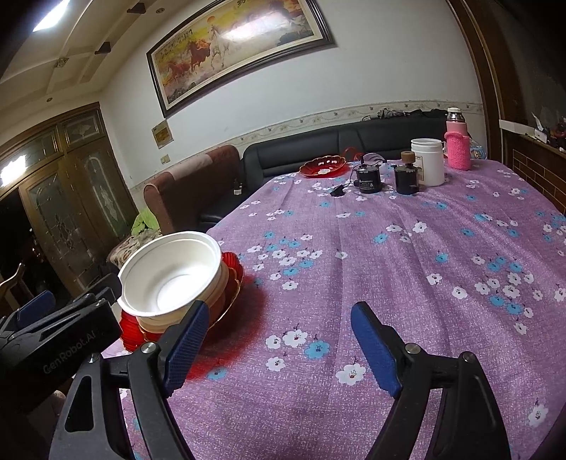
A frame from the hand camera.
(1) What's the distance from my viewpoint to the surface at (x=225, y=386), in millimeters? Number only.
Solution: 176
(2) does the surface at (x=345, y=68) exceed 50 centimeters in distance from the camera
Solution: yes
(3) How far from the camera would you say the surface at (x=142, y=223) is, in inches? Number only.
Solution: 93
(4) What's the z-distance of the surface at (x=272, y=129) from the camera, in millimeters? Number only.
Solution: 1723
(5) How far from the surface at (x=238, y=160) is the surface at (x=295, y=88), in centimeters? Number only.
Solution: 85
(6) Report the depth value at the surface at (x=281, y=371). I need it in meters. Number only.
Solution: 0.18
